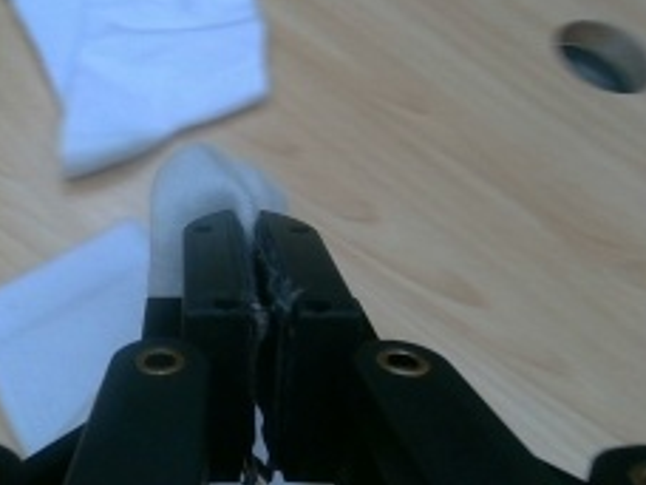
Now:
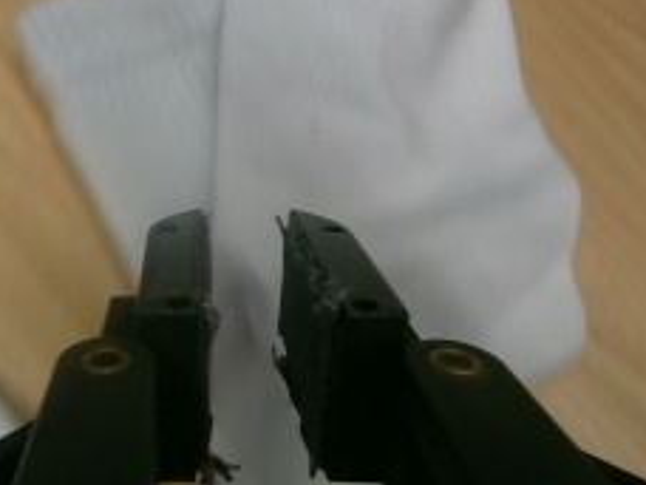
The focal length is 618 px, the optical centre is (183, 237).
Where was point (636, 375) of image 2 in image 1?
[445, 299]
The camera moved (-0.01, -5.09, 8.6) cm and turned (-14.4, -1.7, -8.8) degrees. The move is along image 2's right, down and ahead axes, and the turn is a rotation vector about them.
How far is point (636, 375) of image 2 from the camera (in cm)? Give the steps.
In image 1: (445, 299)
Lens distortion: small
Without the rotation = (445, 299) rotated by (14.4, 1.7, 8.8) degrees = (466, 185)
Parallax in y = 185 - 375 = -190 px
Pixels from centre = 185 - 237 = -52 px
Depth = (focal length * move down - pixels from centre * move ahead) / parallax = (618 * (-5.09) - (-52) * 8.6) / (-190) = (-3145.62 - (-447.2)) / (-190) = -2698.42 / (-190) = 14.2 cm
